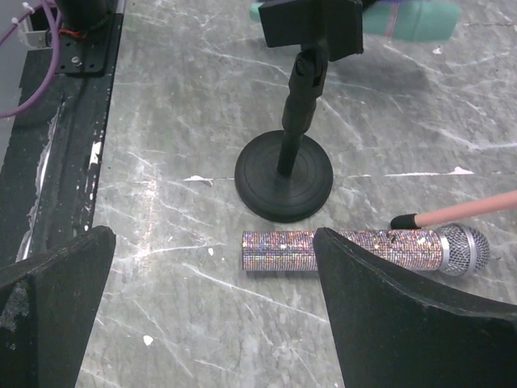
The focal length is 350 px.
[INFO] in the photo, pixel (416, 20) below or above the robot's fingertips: Above
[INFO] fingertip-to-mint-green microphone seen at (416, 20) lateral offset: 0.221 m right
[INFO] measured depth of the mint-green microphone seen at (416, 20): 0.391 m
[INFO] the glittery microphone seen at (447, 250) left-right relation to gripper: Right
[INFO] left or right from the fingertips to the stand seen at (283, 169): Right
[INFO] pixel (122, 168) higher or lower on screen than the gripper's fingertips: Higher
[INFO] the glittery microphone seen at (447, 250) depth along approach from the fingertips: 0.085 m
